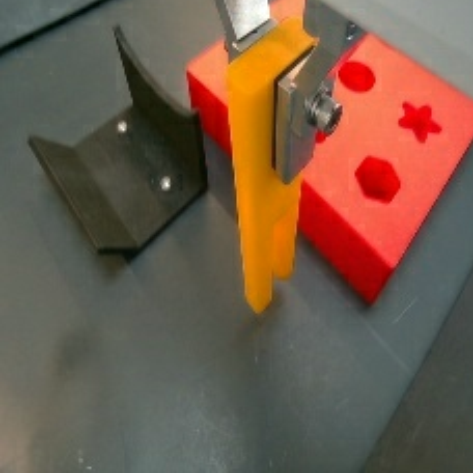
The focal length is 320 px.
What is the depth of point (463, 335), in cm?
23.3
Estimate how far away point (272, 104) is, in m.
0.127
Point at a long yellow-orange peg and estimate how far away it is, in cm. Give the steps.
Pixel: (268, 210)
Endpoints: (250, 303), (272, 32)
Size in pixels = sqrt((272 - 250)**2 + (303 - 32)**2) = 272 px
Physical size ~ 14.5 cm
Depth = focal length * physical size / size in pixels = 320 * 14.5 / 272 = 17.1 cm
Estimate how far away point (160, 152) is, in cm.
31.9
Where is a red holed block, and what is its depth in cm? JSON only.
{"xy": [403, 133], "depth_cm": 27.9}
